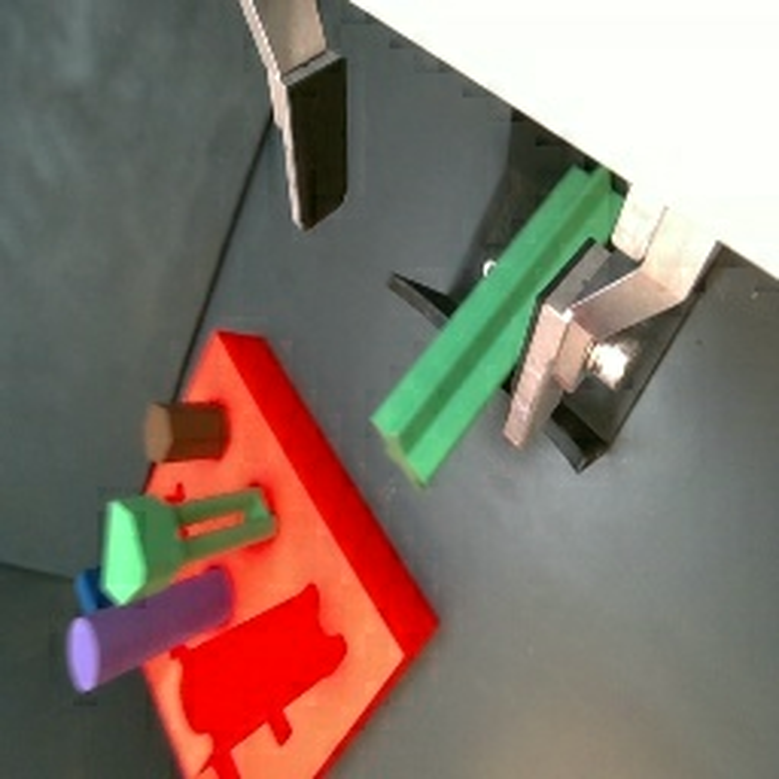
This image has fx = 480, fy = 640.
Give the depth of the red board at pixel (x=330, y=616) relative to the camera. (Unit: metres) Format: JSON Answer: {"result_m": 0.307}
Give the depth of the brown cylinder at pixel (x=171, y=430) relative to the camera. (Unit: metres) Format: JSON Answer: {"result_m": 0.321}
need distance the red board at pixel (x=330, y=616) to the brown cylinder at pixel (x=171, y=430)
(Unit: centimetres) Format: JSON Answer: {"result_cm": 14.1}
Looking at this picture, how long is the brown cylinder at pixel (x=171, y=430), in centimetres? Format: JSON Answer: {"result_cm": 5.6}
